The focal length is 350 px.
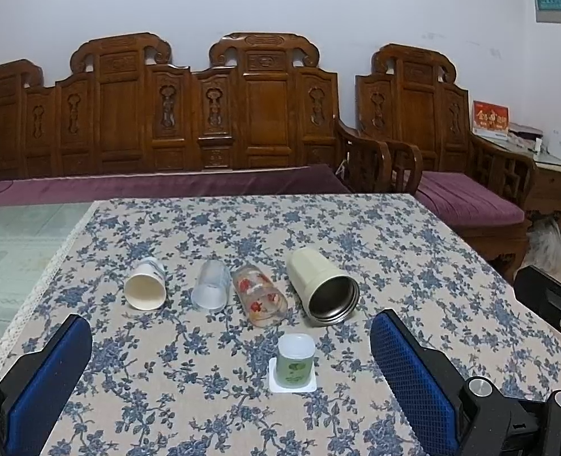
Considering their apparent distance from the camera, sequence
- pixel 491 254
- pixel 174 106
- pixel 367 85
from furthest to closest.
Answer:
pixel 367 85 > pixel 174 106 > pixel 491 254

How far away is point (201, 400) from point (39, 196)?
1304mm

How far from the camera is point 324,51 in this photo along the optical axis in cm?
155.5

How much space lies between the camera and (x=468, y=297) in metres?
0.61

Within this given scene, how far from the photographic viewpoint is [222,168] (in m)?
1.60

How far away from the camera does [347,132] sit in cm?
145.7

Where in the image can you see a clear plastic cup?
(211,284)

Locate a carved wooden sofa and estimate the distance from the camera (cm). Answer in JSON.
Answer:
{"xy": [176, 127], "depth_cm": 152.8}

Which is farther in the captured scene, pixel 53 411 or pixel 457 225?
pixel 457 225

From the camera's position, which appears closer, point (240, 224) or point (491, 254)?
point (240, 224)

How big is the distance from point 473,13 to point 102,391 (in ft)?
7.60

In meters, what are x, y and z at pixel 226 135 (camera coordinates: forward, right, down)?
(1.573, -0.249, -0.432)

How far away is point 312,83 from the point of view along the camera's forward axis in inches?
61.84

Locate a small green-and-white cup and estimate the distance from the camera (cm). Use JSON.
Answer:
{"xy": [294, 363], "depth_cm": 40.3}

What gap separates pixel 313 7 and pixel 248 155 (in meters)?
0.82

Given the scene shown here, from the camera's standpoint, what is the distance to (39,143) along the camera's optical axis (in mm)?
1429

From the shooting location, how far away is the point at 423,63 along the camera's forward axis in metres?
1.60

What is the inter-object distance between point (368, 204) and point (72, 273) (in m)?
0.80

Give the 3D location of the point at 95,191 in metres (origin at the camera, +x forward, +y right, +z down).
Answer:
(1.296, -0.766, -0.150)

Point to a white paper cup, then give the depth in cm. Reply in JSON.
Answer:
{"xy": [145, 282], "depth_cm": 52.9}

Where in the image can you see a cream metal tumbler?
(322, 290)

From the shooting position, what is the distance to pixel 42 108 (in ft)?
4.57

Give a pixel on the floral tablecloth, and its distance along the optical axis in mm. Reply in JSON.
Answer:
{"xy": [209, 404], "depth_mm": 392}
